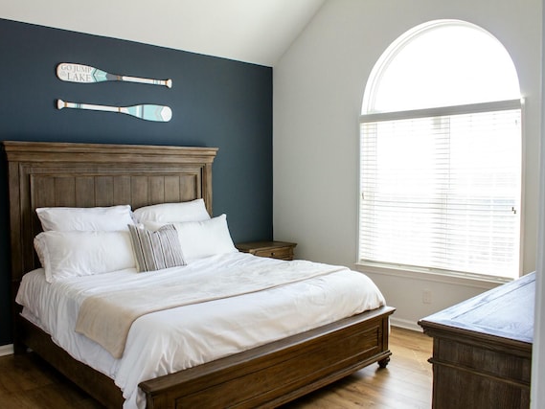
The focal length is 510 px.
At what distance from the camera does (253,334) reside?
2.77 m

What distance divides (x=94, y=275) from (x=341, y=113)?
108 inches

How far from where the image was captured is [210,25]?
4659mm

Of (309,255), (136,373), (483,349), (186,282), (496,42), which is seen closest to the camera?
(483,349)

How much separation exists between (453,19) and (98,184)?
3174mm

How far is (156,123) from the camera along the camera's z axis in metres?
4.61

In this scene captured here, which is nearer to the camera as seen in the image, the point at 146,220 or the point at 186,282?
the point at 186,282

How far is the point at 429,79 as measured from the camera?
4.43 m

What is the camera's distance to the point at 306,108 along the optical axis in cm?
523

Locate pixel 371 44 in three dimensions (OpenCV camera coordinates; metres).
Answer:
(0.89, -1.45, 4.64)

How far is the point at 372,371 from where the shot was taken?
356cm

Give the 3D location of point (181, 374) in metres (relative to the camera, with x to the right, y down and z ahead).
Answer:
(-0.43, 0.81, 2.41)

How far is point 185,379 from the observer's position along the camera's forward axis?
2367 mm

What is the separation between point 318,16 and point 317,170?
1.52 metres

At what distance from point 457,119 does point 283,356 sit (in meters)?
2.51

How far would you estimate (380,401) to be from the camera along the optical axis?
3.08m

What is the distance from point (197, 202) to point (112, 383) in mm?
2304

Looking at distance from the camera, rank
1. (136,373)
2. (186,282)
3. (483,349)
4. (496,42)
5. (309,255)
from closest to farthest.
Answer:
1. (483,349)
2. (136,373)
3. (186,282)
4. (496,42)
5. (309,255)

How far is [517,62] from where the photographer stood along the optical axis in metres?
3.78

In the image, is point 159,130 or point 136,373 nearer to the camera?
point 136,373

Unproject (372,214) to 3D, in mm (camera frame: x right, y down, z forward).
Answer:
(934, 90, 4807)

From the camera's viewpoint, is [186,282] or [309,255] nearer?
[186,282]

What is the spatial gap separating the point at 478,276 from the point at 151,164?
2888mm
